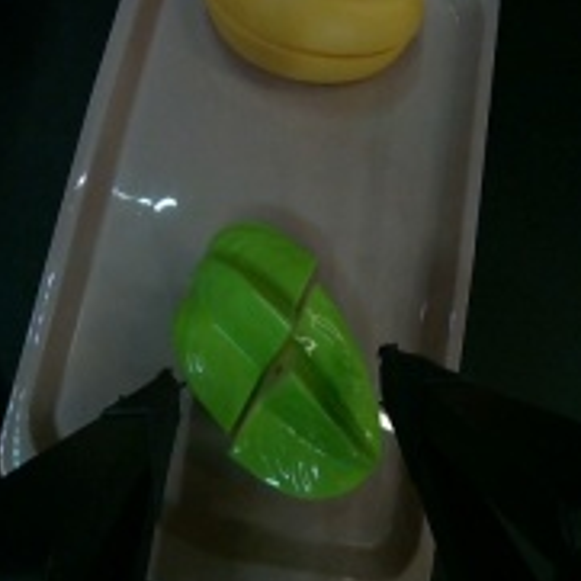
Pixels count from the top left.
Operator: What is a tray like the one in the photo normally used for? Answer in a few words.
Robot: Holding or carrying things
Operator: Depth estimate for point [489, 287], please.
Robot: Roughly 21.0 cm from the viewpoint.
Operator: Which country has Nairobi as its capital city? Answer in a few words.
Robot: Kenya
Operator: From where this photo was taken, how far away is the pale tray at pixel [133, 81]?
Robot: It's about 18.9 cm away.
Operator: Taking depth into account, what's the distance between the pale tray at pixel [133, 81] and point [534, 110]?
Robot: They're about 17.3 cm apart.
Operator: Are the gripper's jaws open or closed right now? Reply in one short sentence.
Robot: The gripper's jaws are open.
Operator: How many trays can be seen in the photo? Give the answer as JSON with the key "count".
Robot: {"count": 1}
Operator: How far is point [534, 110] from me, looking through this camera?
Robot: It's about 22.8 cm away.
